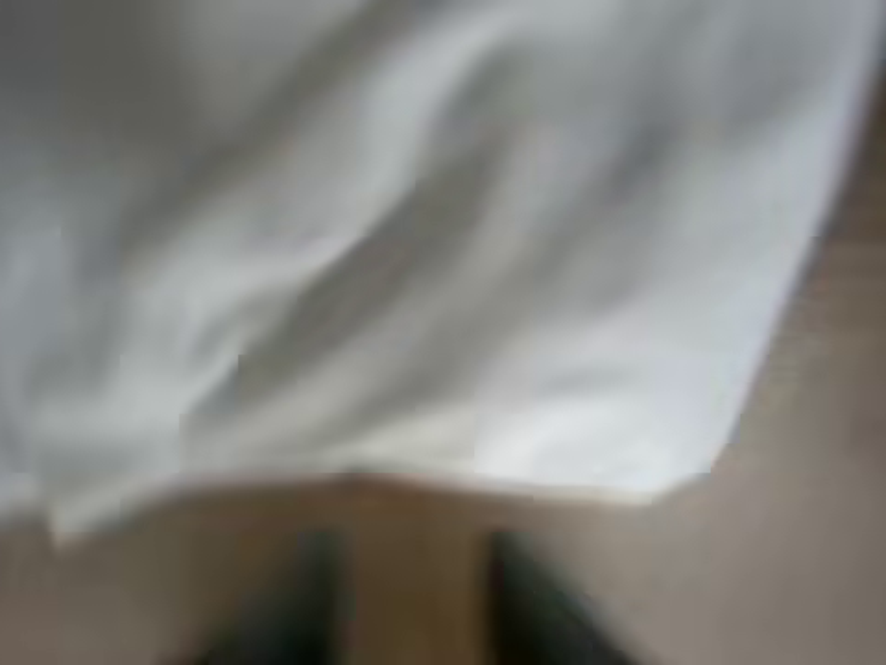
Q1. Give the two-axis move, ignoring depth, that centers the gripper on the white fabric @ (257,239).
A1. left 4.1 cm, then up 2.7 cm

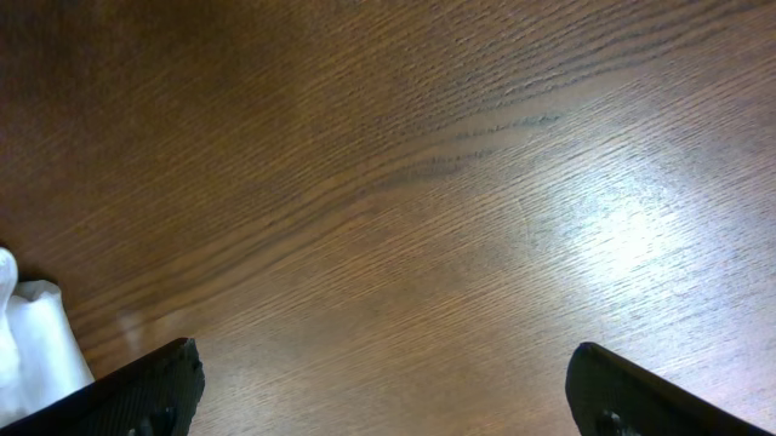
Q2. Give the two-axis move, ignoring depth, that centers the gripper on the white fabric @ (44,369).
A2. left 20.9 cm, then down 11.4 cm

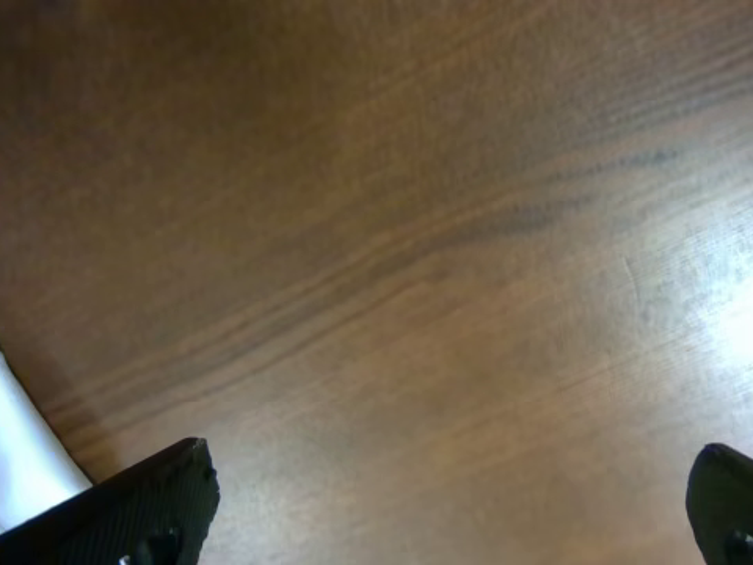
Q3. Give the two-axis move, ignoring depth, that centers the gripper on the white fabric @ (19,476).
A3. left 20.7 cm, then down 11.4 cm

